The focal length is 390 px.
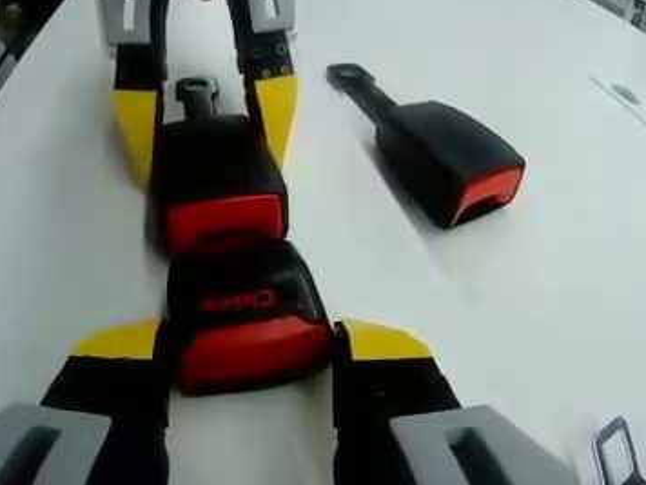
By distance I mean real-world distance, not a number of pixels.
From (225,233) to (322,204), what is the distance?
5.8cm

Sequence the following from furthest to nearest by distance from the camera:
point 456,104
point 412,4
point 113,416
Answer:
point 412,4, point 456,104, point 113,416

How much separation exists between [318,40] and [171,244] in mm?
257

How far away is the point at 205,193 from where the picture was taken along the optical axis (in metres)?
0.138

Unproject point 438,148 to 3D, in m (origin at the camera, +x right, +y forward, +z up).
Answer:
(0.056, 0.173, 0.042)

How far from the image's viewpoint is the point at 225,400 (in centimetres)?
12.0

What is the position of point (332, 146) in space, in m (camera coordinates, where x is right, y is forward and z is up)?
(0.006, 0.213, 0.054)

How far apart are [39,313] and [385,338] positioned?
0.130m

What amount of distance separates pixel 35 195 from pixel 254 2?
0.154 m

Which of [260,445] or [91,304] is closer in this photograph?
[260,445]

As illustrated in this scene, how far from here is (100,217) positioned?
0.525 ft

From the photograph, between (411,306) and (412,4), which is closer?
(411,306)

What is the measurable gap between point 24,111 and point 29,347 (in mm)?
198

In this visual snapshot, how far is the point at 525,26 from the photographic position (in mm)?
438

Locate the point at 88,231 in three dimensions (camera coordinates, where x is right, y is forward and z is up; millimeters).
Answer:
(-107, 154, 1)

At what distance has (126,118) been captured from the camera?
0.501 ft

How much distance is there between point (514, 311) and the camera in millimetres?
154

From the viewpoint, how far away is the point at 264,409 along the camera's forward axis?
120mm

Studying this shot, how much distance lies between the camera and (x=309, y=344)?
0.377 ft

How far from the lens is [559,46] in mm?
408

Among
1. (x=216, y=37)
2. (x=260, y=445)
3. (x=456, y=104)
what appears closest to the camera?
(x=260, y=445)

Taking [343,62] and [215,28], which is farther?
[215,28]

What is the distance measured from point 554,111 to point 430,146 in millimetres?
194
